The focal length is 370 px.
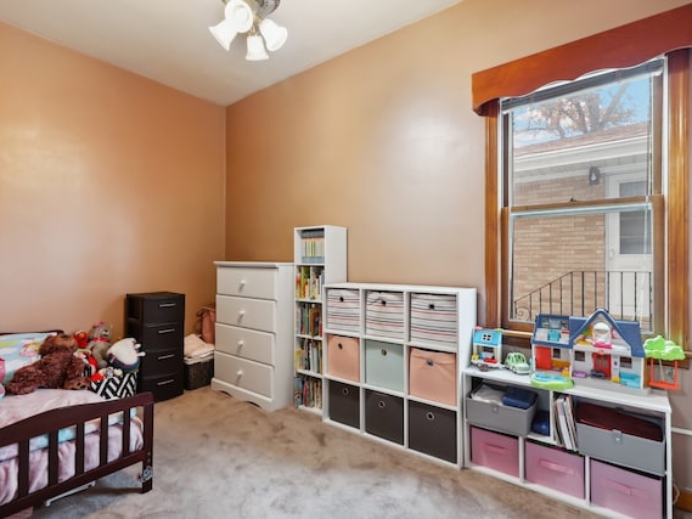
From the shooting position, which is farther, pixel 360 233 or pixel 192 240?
pixel 192 240

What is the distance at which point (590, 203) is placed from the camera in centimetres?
212

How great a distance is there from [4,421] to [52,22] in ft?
8.80

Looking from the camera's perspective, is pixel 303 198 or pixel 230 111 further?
pixel 230 111

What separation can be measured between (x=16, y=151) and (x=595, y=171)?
389 centimetres

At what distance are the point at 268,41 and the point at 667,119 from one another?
87.8 inches

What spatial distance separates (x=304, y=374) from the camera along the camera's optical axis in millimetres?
2957

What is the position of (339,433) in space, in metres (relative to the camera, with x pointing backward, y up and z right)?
(-2.54, -1.19, -0.05)

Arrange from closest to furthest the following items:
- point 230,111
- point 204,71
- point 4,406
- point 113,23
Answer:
point 4,406, point 113,23, point 204,71, point 230,111

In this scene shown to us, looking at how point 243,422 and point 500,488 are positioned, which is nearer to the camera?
point 500,488

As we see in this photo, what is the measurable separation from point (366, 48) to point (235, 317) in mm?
2444

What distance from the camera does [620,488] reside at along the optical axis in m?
1.76

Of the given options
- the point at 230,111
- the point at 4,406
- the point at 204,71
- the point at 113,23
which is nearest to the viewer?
the point at 4,406

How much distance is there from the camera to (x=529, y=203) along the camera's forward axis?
2329 mm

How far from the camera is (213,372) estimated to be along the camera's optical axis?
343 centimetres

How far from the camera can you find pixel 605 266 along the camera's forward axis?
6.97 ft

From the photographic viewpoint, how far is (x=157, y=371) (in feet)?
9.90

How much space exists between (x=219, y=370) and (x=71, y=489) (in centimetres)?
166

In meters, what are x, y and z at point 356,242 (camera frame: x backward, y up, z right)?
(-2.97, 0.14, 0.08)

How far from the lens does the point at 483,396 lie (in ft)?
7.02

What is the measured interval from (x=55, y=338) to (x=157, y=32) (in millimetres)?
2349

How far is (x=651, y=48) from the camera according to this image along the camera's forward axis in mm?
1819

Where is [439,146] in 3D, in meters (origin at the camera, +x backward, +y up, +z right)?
(-2.55, 0.77, 0.63)
